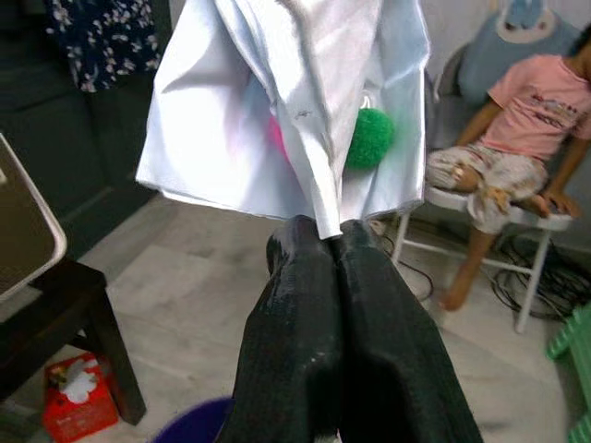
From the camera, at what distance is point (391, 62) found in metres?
0.124

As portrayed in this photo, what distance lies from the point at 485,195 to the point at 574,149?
32.9 cm

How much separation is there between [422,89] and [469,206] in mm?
887

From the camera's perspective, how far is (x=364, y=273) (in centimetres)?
7.0

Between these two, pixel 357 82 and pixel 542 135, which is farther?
pixel 542 135

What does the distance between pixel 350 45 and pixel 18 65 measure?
109.3 cm

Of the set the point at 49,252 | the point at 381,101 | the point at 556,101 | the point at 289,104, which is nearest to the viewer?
the point at 289,104

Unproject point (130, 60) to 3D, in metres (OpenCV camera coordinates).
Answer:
(-0.504, -0.490, 1.144)

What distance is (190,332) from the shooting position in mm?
1005

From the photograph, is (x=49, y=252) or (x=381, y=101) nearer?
(x=381, y=101)

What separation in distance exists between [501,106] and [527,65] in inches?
4.45

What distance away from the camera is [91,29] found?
0.933 metres

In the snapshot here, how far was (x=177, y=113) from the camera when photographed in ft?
0.375

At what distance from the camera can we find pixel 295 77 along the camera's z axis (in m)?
0.099

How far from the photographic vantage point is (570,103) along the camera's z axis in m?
0.928

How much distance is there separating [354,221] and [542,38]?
1174 mm

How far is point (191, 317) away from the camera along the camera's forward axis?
104.5cm

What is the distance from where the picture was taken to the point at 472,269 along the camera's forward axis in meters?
0.945

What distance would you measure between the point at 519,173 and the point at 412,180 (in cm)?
93.6

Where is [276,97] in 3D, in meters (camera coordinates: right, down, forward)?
(-0.005, -0.033, 0.101)

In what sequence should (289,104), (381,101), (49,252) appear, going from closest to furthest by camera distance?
(289,104)
(381,101)
(49,252)

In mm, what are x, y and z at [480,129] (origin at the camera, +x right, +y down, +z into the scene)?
(517, -252, 1040)

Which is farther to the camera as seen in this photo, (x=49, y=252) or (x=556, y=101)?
(x=556, y=101)
